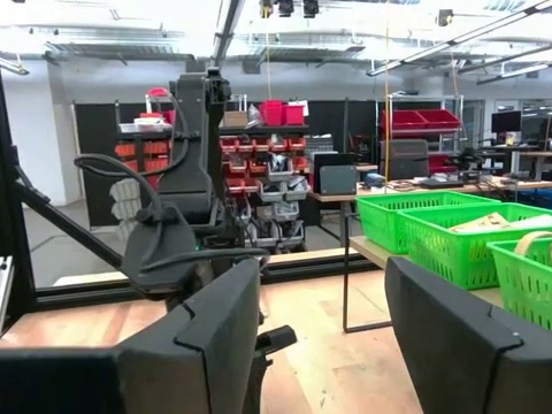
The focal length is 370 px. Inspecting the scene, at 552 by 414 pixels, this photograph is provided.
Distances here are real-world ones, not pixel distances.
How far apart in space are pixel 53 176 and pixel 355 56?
4199 mm

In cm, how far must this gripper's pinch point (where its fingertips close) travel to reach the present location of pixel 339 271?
71.0

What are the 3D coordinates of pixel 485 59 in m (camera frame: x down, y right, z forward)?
(-2.055, 2.919, 5.030)

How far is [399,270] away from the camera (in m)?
0.09

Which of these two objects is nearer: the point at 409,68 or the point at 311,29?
the point at 311,29

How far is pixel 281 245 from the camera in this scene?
8.102ft

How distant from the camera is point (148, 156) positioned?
2492 millimetres

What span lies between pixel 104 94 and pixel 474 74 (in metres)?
5.03

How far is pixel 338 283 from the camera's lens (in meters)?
0.75

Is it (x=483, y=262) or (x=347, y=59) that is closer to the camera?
(x=483, y=262)

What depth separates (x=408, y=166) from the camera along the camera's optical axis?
3330 millimetres

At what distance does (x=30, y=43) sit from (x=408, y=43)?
4682mm

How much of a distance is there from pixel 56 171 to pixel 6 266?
471.4 cm

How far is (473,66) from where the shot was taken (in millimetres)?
4995

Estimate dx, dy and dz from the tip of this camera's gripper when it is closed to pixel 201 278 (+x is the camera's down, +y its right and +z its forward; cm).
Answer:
(4.6, -8.1, 22.7)

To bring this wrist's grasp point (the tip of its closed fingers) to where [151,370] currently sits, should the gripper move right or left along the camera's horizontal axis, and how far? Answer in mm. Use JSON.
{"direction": "left", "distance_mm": 28}

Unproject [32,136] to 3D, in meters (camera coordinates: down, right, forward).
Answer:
(-0.876, -3.011, 4.655)

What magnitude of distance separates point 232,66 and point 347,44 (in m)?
1.52

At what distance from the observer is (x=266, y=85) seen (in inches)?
194.84

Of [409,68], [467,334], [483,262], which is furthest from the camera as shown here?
[409,68]

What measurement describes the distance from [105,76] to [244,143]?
340.8cm

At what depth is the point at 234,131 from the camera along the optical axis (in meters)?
2.26

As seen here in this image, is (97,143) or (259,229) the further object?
(97,143)

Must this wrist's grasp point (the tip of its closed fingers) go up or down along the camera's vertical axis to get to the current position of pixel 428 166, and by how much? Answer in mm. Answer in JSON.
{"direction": "up", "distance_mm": 393}

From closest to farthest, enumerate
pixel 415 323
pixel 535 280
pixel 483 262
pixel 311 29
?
pixel 415 323
pixel 535 280
pixel 483 262
pixel 311 29

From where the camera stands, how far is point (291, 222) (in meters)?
2.51

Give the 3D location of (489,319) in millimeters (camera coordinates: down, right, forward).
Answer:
(20, 39, 66)
